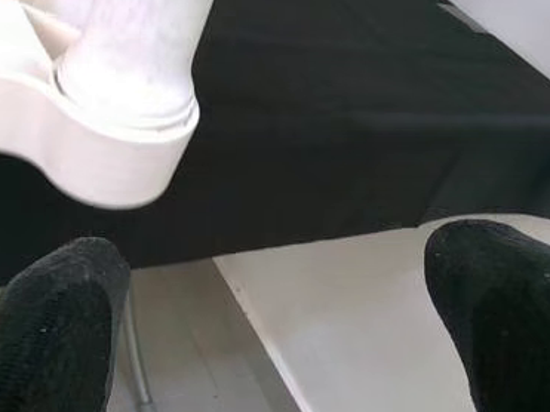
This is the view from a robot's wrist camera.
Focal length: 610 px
Range to pixel x=320, y=372? (Unit: millimetres) Number only. -> 923
please estimate depth for pixel x=538, y=396
(Unit: millimetres) Number only. -> 73
Tell me the distance between pixel x=77, y=92 and pixel x=352, y=132. (Unit: millimetres) Number only. -> 198
Of pixel x=352, y=132 and pixel x=436, y=236, which sits deeper in the scene? -> pixel x=352, y=132
Is pixel x=525, y=83 farther from the camera than pixel x=77, y=92, or is it the other way around? -> pixel x=525, y=83
